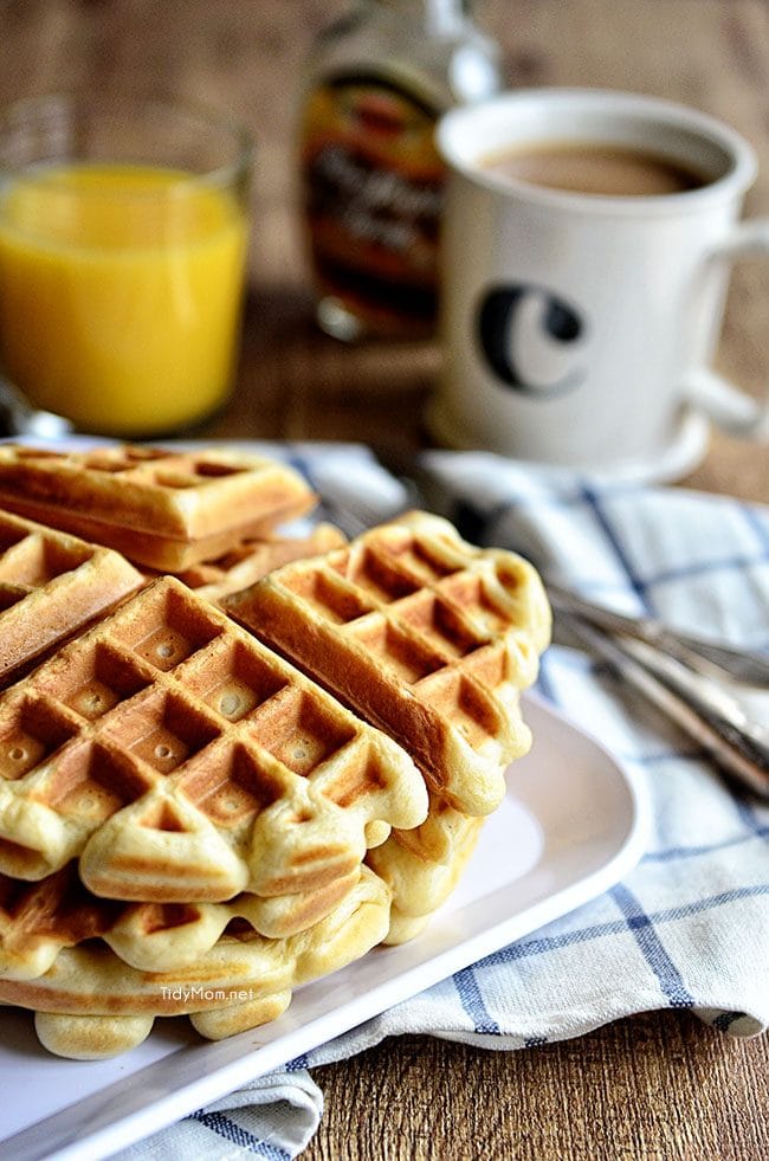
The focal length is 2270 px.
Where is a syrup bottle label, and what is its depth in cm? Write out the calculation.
Location: (373, 198)
Edge pixels: (356, 72), (392, 328)
Apparent size = √((392 − 356)² + (328 − 72)²) = 259 px
Real size ≈ 8.3 cm
Distance from the camera = focal length × real size / apparent size = 2270 × 8.3 / 259 = 72.7 cm
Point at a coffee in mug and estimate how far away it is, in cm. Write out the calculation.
Location: (596, 169)
Edge pixels: (480, 160), (708, 179)
Apparent size = √((708 − 480)² + (179 − 160)²) = 229 px
Real size ≈ 7.0 cm
Distance from the camera = focal length × real size / apparent size = 2270 × 7.0 / 229 = 69.4 cm
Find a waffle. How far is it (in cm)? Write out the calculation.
Location: (417, 645)
Edge pixels: (296, 562), (528, 730)
Apparent size = √((528 − 296)² + (730 − 562)²) = 286 px
Real size ≈ 6.6 cm
Distance from the camera = focal length × real size / apparent size = 2270 × 6.6 / 286 = 52.4 cm
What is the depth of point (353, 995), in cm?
49.2
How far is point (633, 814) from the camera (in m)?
0.537
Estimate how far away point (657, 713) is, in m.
0.598
